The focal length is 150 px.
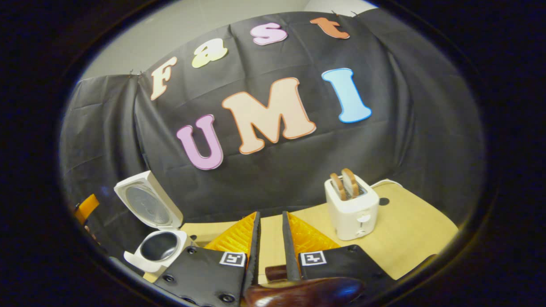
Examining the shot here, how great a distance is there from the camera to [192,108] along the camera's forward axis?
645 millimetres

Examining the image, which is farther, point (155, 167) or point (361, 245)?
point (155, 167)

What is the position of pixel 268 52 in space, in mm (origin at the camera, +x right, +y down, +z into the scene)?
(-24, -613, 577)

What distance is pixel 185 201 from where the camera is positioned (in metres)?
0.732

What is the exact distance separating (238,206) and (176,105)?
75.0 centimetres

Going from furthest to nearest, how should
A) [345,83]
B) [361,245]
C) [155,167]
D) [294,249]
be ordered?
[155,167] → [345,83] → [361,245] → [294,249]

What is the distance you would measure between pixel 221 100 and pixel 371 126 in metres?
0.742

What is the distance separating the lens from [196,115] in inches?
25.59

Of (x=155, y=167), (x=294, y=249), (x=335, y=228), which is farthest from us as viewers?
(x=155, y=167)

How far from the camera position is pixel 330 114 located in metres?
0.597

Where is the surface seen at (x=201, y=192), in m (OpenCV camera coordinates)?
(-0.410, 0.252, 0.722)

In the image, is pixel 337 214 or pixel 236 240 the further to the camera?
pixel 337 214

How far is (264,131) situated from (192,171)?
1.552 ft

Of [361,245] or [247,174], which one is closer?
[361,245]

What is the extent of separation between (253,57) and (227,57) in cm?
15.5

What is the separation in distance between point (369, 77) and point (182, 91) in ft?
3.373

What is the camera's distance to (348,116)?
1.886ft

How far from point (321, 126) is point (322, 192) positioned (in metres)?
0.368

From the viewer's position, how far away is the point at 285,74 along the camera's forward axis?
594 mm

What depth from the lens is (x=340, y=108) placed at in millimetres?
584

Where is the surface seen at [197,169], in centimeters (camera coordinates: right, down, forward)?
(-41.2, 9.9, 70.2)

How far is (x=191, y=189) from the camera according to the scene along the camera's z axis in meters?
0.721

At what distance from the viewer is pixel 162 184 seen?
0.697 metres
